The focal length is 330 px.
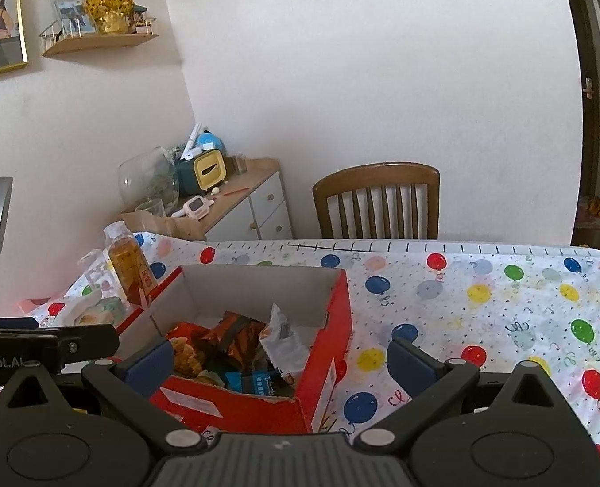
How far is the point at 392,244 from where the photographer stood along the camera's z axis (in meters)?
0.646

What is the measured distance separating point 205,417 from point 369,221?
0.934 m

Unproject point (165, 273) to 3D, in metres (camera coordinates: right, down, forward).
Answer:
(-0.300, 0.064, 0.698)

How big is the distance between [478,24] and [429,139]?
484 mm

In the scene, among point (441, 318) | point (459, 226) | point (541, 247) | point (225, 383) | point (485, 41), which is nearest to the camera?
point (225, 383)

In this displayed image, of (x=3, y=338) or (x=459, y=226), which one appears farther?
(x=459, y=226)

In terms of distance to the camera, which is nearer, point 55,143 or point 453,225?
point 55,143

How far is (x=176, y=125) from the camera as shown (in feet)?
3.915

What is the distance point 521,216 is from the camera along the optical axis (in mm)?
1089

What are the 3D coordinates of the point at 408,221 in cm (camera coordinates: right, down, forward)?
(39.0, -8.0, 114.5)

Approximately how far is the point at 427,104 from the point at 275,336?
1.006 m

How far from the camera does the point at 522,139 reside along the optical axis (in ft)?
3.150

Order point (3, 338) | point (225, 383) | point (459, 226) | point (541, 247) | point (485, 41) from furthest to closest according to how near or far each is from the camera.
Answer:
point (459, 226)
point (485, 41)
point (541, 247)
point (225, 383)
point (3, 338)

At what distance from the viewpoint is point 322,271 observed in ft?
1.412

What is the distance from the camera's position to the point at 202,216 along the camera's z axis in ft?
3.003

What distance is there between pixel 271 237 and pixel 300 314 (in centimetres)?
77.2

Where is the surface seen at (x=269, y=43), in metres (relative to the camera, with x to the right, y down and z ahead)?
(-0.105, -0.752, 1.078)

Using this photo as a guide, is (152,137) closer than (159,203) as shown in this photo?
No

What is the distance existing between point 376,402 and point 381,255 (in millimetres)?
326

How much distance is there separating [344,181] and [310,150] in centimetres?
26.1

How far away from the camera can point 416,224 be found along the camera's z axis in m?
1.120

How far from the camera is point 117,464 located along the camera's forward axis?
1.60 inches

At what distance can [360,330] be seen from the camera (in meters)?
0.455
